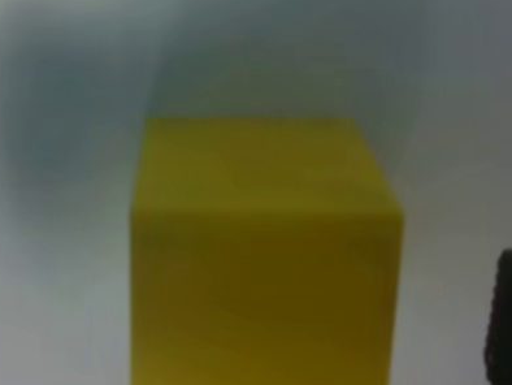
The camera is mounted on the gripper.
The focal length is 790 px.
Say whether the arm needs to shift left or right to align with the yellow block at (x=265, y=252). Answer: Right
